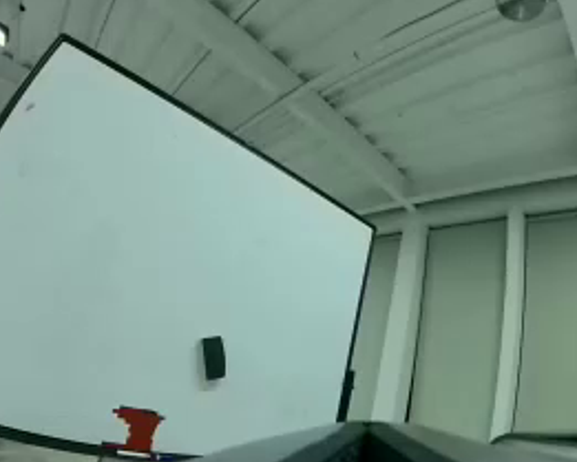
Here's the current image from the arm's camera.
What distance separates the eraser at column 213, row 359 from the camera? About 73.8 centimeters from the camera.
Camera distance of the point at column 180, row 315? 73.0 centimeters, roughly.
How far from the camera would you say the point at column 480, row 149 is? Estimated at 190.1 centimeters.
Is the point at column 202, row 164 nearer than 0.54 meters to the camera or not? no
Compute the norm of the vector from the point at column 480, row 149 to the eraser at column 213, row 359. It's about 200.2 centimeters.
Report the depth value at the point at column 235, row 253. I'd say 82.7 centimeters.
